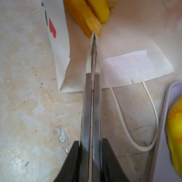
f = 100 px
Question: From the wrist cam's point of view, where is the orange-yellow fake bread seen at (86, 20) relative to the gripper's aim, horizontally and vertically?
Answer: 0.2 cm to the left; 10.7 cm up

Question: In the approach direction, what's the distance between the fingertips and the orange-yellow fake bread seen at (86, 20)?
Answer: 14.6 cm

